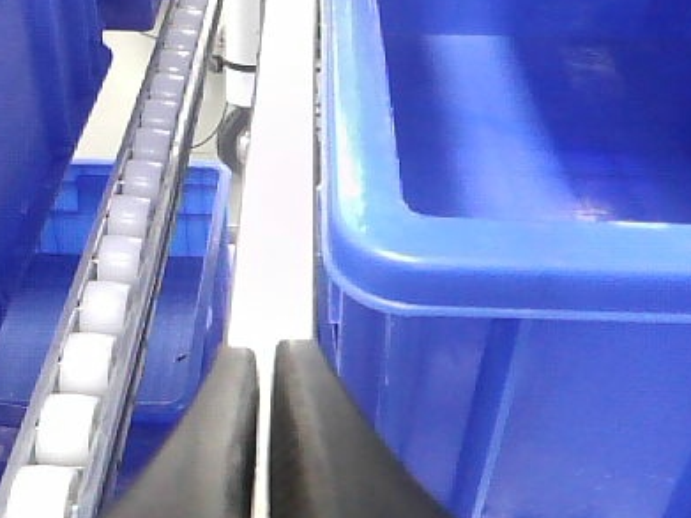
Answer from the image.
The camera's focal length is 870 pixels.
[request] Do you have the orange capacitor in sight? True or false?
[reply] false
